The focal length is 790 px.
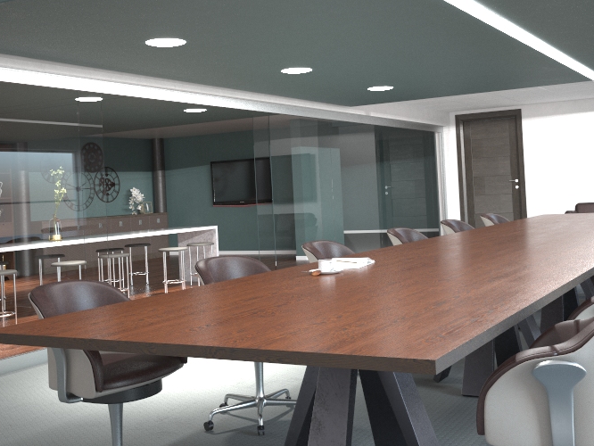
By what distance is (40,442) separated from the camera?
3634 millimetres

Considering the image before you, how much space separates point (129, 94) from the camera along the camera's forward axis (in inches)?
243

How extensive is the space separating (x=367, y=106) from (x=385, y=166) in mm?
977

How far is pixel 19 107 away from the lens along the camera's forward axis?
530 centimetres

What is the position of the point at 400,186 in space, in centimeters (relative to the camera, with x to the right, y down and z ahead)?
(140, -49, 1069)

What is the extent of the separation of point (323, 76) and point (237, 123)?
6.21m

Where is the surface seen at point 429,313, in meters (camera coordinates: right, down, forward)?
(0.36, 0.25, 2.17)

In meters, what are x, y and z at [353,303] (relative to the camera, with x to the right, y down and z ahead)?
(0.17, 0.25, 2.44)

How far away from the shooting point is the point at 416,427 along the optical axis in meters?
2.65

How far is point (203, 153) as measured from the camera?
14710 millimetres

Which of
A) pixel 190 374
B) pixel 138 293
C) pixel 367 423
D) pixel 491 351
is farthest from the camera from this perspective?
pixel 138 293

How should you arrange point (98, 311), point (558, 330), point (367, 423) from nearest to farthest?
1. point (558, 330)
2. point (98, 311)
3. point (367, 423)

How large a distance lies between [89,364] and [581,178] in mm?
9887

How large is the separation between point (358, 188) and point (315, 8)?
5521mm

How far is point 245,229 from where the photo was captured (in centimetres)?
1432

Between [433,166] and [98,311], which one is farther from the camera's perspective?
[433,166]

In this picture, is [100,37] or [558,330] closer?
[558,330]

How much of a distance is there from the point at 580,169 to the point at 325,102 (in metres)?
4.66

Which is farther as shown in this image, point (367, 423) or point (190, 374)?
point (190, 374)

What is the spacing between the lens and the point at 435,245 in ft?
15.1

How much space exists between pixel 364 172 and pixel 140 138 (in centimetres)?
644

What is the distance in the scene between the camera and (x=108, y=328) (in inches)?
87.6

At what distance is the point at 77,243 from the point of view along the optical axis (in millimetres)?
5726
